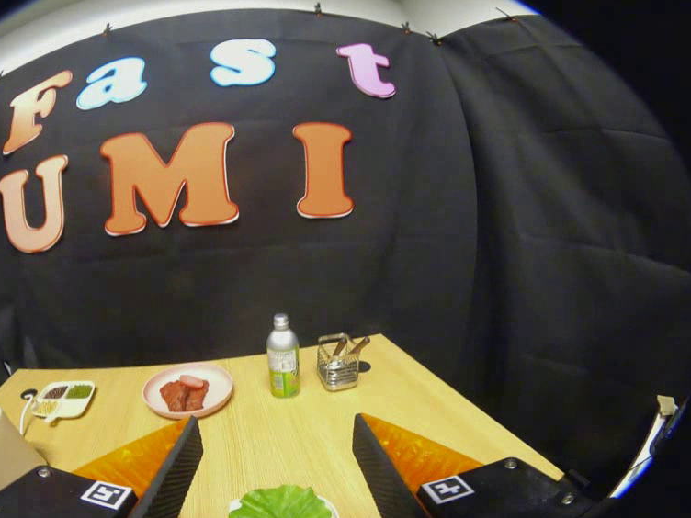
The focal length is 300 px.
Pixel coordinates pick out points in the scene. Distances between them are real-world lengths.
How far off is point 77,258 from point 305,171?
2.266 ft

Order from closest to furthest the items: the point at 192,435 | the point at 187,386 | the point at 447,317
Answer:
the point at 192,435 < the point at 187,386 < the point at 447,317

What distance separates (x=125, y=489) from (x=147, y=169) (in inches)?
31.59

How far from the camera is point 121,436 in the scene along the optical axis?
318mm

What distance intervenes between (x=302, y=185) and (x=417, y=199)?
0.355 metres

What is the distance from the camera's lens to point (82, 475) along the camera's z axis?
1.67 inches

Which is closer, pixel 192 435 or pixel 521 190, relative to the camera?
pixel 192 435

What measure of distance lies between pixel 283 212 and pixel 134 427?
0.664m

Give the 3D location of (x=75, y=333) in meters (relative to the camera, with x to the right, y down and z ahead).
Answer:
(-0.785, 0.232, 0.598)

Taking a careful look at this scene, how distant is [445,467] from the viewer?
80 millimetres

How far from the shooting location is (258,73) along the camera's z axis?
2.295 ft

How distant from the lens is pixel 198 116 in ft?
2.139

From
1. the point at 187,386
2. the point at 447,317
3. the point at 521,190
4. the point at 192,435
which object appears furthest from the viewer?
the point at 447,317

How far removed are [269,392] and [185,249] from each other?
0.458 m

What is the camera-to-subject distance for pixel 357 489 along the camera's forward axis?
295 millimetres

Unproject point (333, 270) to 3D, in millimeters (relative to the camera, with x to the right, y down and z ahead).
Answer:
(-33, 36, 830)

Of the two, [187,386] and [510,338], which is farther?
[510,338]

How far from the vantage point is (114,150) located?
1.895 ft

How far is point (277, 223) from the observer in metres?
0.762

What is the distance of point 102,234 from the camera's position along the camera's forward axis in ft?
1.980

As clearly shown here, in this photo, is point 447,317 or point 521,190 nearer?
point 521,190

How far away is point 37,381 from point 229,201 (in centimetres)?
75.7

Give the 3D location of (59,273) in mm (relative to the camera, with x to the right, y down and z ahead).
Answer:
(-794, 12, 566)
